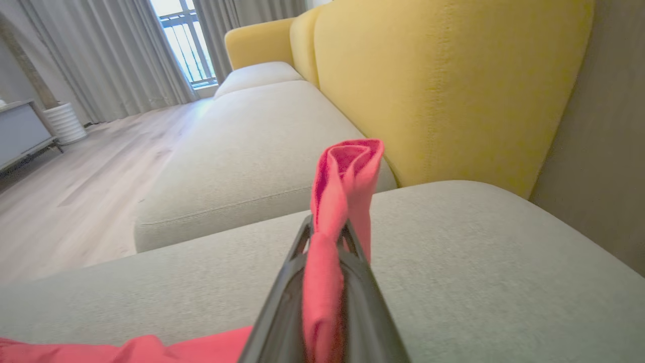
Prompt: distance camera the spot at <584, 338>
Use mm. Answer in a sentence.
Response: In camera coordinates, the spot at <584, 338> has a depth of 178mm.

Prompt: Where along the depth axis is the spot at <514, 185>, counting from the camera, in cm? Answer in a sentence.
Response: The depth of the spot at <514, 185> is 53cm.

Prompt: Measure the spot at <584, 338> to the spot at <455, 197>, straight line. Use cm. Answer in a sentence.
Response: The distance of the spot at <584, 338> from the spot at <455, 197> is about 21cm.

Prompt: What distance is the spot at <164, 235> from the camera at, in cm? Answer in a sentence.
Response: The spot at <164, 235> lies at roughly 47cm from the camera.

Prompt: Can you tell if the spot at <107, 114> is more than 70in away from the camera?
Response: Yes

